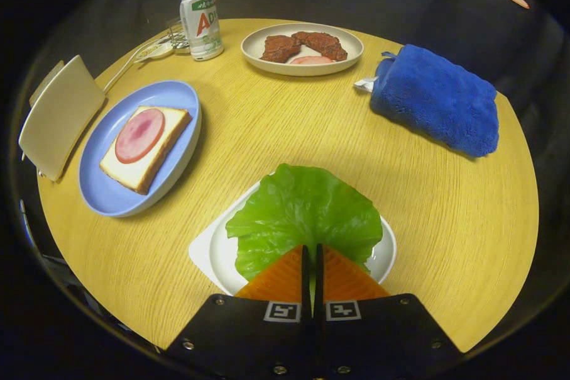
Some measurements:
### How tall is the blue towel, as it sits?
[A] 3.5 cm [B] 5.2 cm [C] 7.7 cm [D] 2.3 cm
[C]

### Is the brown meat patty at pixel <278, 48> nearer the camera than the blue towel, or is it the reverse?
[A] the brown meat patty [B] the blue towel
[B]

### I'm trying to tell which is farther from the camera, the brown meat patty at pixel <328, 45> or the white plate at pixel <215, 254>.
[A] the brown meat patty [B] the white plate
[A]

